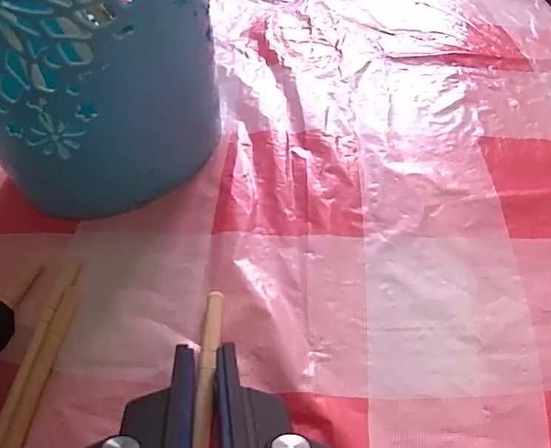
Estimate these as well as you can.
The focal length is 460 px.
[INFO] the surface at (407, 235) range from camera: 15.4 centimeters
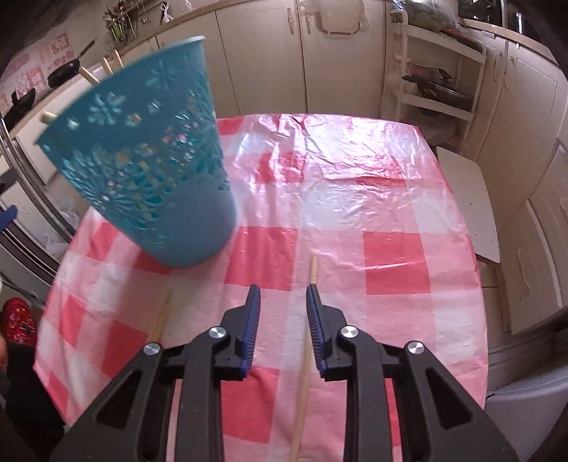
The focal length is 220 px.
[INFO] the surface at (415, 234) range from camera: 16.7 centimeters
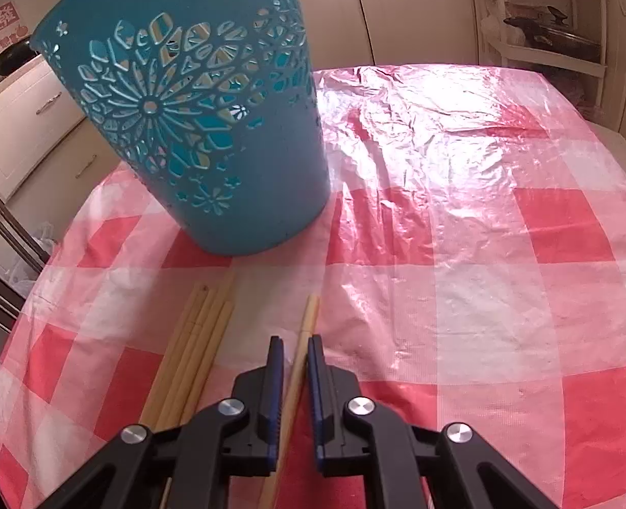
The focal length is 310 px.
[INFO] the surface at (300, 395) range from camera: 11.6 centimeters
